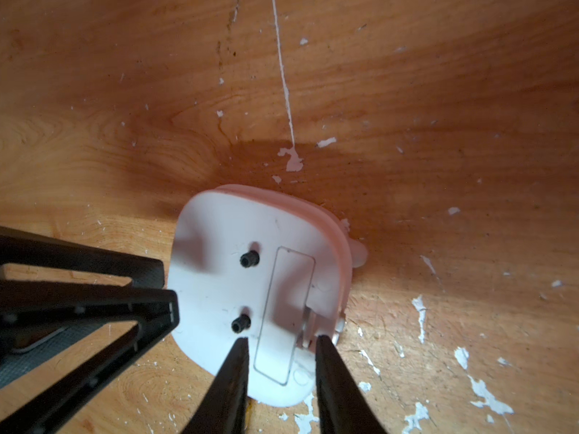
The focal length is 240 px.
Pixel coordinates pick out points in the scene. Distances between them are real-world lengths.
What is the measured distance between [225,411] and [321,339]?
4.0 centimetres

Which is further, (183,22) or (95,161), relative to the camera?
(95,161)

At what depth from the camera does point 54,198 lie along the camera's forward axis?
22.3cm

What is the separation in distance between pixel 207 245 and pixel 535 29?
0.167 metres

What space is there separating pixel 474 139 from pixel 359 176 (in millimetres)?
52

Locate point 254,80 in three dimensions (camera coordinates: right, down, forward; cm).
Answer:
(-2.1, -7.7, 14.6)

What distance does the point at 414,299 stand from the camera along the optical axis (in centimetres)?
12.7

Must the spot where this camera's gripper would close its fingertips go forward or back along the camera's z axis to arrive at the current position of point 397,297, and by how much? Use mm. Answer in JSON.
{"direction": "forward", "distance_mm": 34}

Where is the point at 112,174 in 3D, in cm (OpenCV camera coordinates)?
(-14.4, -3.3, 19.4)

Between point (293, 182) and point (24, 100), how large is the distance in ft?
0.939

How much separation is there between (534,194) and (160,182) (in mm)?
214

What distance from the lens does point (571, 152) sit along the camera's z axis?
102 mm

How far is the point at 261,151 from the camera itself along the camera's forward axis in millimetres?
148

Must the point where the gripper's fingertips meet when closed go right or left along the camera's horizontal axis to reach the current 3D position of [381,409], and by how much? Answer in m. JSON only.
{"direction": "right", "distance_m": 0.053}

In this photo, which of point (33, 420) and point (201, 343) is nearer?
point (33, 420)

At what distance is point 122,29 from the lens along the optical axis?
177 millimetres

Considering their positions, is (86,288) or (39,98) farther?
(39,98)

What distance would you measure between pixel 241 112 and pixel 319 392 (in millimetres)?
141

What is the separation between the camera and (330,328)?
0.102m

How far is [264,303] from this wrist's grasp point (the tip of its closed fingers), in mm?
21

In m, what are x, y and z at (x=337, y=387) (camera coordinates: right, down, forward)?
(0.013, 0.045, 0.070)

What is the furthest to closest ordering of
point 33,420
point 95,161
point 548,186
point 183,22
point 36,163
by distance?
point 36,163
point 95,161
point 183,22
point 548,186
point 33,420

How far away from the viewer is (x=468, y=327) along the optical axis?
0.395 ft

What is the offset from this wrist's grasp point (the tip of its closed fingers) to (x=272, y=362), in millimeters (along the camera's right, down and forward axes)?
(-6, 12, 13)

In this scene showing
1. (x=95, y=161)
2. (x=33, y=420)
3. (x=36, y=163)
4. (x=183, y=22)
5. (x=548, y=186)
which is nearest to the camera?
(x=33, y=420)

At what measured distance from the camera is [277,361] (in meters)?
0.109

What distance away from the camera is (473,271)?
0.386 ft
